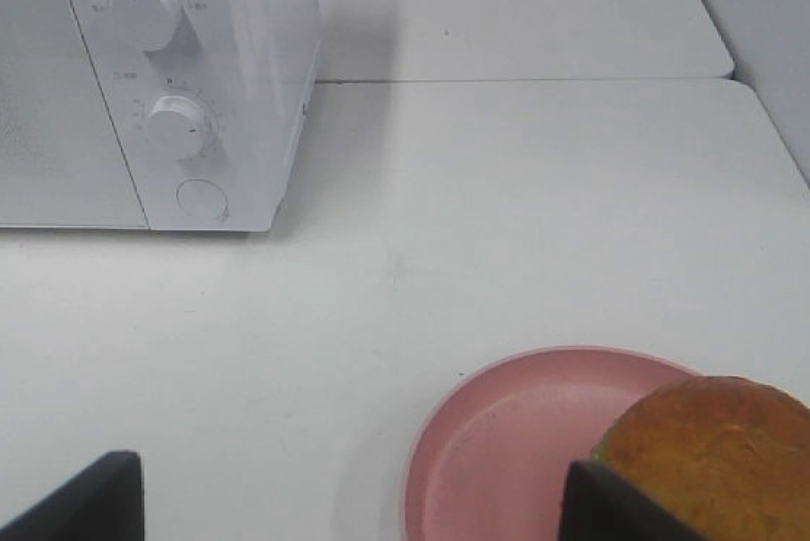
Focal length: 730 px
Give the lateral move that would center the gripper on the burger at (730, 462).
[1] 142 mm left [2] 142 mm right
[2] 142 mm right
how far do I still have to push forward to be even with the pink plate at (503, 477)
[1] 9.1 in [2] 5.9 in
[1] 9.1 in
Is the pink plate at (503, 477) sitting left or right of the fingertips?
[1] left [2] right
[2] right
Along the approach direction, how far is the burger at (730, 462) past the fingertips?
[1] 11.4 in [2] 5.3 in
[2] 5.3 in
